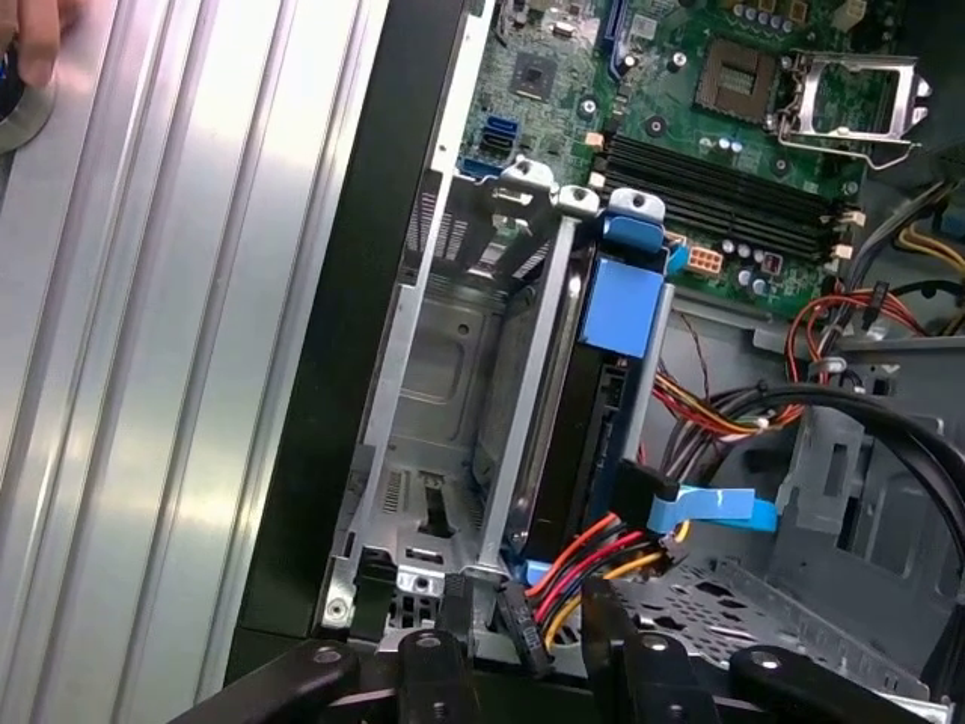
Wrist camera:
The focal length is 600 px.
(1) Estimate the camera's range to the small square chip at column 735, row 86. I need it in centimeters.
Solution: 32.9 cm
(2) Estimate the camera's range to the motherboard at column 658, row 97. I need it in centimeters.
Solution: 32.5 cm
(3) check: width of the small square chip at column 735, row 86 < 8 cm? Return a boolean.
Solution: True
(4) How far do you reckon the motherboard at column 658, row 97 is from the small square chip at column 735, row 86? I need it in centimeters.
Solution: 4.5 cm
